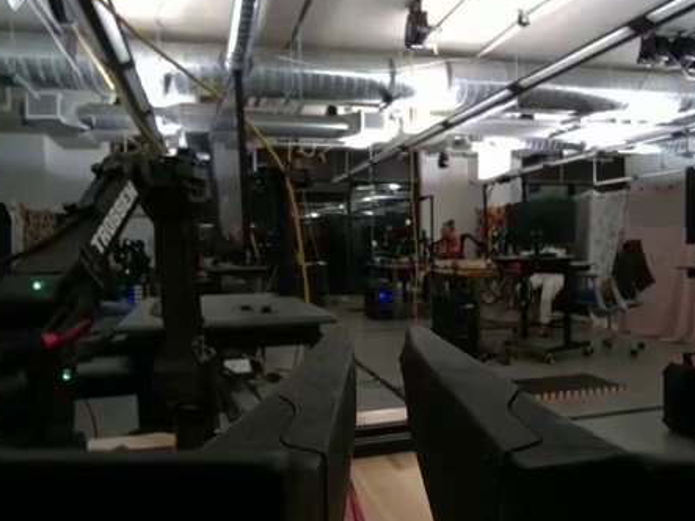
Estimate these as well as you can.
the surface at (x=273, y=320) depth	1.03m
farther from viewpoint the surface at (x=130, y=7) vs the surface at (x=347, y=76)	the surface at (x=347, y=76)
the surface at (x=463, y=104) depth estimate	4.91m
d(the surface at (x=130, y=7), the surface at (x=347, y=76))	1.82m
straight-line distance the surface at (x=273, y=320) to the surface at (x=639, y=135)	5.52m
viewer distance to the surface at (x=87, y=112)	4.62m
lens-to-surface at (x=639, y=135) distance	5.32m
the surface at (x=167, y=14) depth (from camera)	3.79m
